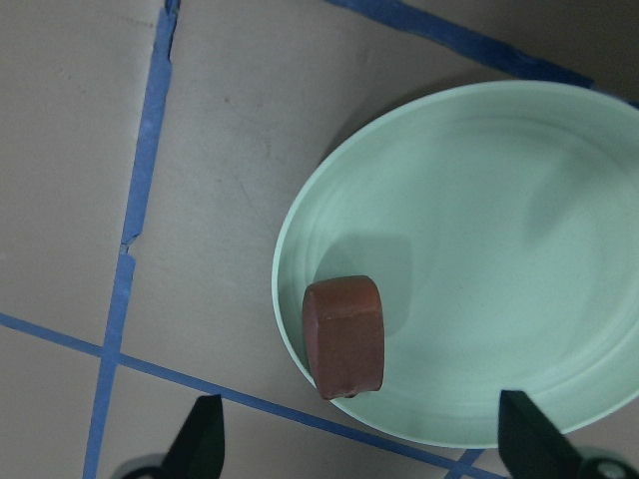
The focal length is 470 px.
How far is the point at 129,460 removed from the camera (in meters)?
0.376

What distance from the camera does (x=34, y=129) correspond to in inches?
9.33

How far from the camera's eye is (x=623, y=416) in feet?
1.013

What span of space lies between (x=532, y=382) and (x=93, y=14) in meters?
0.300

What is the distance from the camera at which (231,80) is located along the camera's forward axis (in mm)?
216

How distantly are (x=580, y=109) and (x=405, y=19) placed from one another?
3.18 inches

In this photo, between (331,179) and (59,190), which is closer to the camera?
(331,179)

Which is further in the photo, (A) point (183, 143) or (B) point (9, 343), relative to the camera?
(B) point (9, 343)

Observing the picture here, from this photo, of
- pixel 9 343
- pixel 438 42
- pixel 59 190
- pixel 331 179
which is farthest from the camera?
pixel 9 343

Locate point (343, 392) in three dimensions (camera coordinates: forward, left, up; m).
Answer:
(0.242, -0.009, -0.079)

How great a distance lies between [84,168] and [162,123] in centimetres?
5.4

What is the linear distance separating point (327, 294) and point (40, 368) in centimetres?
24.2

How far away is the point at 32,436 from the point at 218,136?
321 millimetres

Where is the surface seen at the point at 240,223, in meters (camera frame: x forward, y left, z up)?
(0.253, 0.047, 0.010)

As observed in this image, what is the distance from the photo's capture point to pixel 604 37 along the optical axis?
0.638 ft

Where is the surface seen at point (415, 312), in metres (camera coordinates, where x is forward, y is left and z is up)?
(0.271, -0.051, -0.042)

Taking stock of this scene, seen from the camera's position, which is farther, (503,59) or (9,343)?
(9,343)

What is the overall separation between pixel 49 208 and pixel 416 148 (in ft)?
0.671

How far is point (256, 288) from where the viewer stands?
273 mm

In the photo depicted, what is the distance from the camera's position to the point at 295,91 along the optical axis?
216 mm

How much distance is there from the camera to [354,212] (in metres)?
0.236

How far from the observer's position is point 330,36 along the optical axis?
203 millimetres

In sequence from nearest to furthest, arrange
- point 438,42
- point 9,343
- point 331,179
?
point 438,42 → point 331,179 → point 9,343
